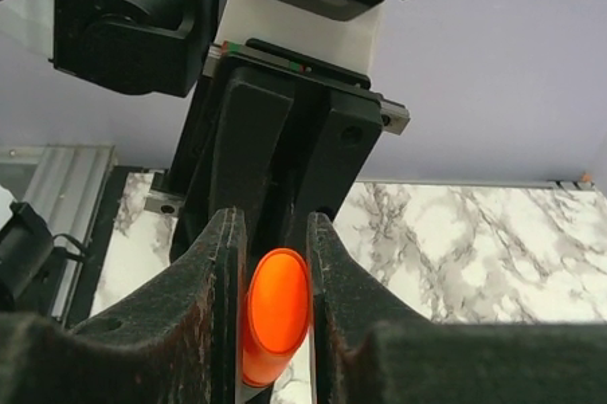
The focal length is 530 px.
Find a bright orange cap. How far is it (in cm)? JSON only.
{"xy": [278, 302], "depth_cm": 12.3}
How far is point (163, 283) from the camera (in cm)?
9.3
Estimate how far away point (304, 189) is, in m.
0.18
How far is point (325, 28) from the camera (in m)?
0.18
